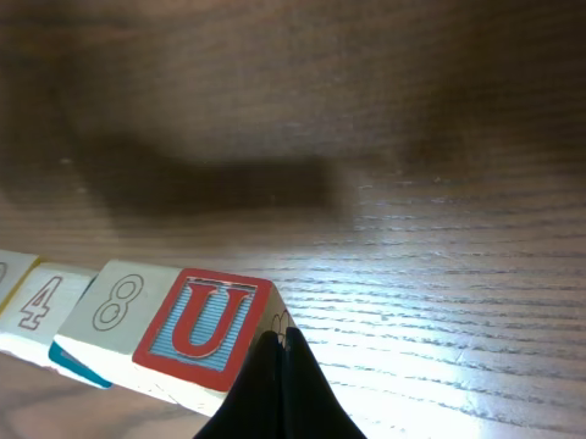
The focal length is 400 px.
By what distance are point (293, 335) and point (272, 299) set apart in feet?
0.049

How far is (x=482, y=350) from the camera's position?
147 mm

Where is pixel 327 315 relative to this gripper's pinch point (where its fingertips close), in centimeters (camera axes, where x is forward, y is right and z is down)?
(7.0, 2.0, 0.5)

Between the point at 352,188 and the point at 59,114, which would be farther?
the point at 59,114

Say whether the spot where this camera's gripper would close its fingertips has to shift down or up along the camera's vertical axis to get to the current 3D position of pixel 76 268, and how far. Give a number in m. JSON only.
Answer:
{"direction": "up", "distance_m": 0.018}

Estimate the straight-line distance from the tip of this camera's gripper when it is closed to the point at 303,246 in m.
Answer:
0.072

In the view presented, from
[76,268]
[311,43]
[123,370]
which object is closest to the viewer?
[123,370]

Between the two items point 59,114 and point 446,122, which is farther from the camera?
point 59,114

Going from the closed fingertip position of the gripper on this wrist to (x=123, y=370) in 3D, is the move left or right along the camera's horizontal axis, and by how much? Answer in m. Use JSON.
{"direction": "left", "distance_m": 0.039}

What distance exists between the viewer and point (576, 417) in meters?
0.140

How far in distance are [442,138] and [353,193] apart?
0.119 feet

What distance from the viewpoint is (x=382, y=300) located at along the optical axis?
15.6 cm

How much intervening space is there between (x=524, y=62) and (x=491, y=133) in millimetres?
23

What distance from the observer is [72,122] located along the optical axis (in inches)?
7.57

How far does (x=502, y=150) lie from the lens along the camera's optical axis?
0.440 ft

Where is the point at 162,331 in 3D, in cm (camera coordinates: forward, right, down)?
(9.8, -3.3, 2.8)

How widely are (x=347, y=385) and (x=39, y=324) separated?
0.118m

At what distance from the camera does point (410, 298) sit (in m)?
0.152

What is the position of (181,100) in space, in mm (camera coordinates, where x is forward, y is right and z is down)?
(170, -49, -52)

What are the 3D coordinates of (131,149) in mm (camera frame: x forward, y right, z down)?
(183, -77, -33)

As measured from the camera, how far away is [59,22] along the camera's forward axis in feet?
0.609

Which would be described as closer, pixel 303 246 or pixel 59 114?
pixel 303 246

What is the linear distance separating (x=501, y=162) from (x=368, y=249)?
54mm

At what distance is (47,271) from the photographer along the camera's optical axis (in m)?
0.128

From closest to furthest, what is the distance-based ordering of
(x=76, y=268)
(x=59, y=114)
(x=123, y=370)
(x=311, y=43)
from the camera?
(x=123, y=370), (x=76, y=268), (x=311, y=43), (x=59, y=114)

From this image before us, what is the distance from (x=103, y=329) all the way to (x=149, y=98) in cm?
11.2

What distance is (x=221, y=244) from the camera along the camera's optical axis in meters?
0.175
